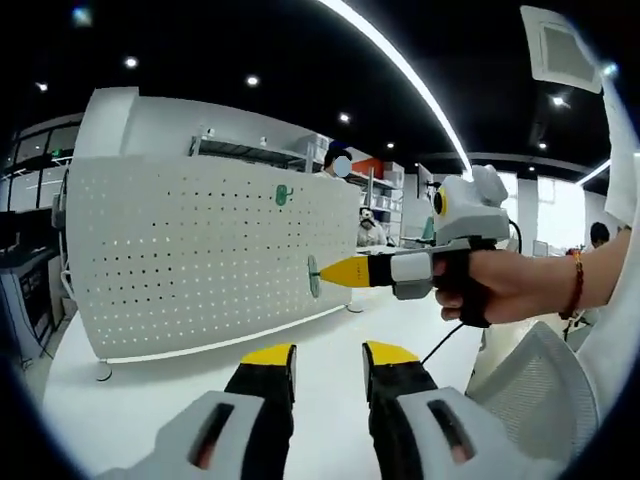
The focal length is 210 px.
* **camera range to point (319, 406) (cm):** 25.3
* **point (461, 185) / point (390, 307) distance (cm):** 56.6
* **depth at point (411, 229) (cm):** 475.6
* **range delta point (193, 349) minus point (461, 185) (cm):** 18.4
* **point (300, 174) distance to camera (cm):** 45.9
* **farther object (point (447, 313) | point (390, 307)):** point (390, 307)
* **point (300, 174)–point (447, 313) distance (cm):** 40.4
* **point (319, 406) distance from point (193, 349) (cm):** 27.9
